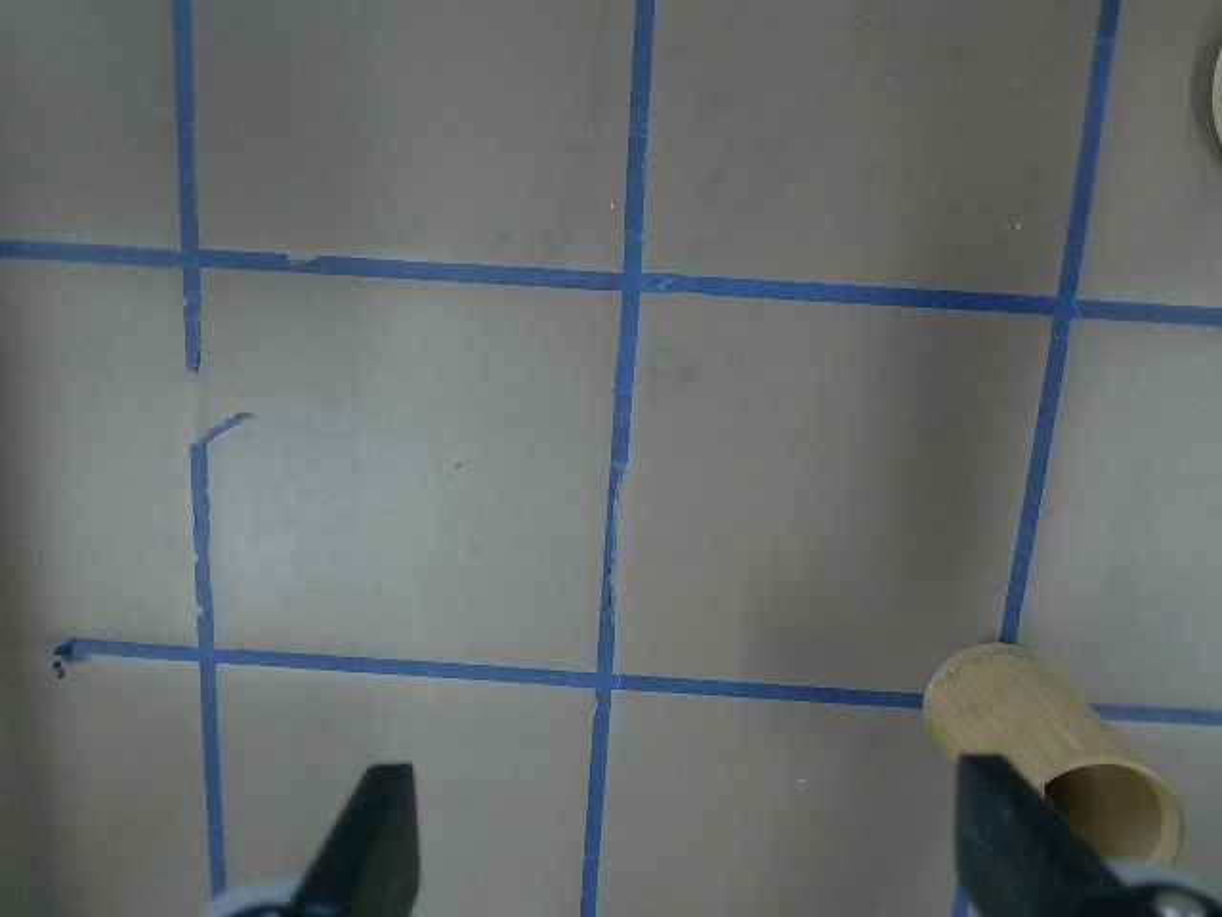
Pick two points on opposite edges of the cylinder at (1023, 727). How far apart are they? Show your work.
Actual span ≈ 14.2 cm
Opposite edges: (937, 673), (1180, 824)
Span in pixels = sqrt((1180 - 937)^2 + (824 - 673)^2) = 286 px
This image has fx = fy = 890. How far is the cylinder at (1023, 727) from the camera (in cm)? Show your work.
Depth = focal length * actual span / span in pixels = 890 * 14.2 / 286 = 44.2 cm
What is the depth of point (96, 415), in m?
0.513
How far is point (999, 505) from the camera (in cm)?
51.0
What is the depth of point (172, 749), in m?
0.560
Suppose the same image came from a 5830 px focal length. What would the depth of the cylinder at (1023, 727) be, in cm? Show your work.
Depth = focal length * actual span / span in pixels = 5830 * 14.2 / 286 = 289.5 cm
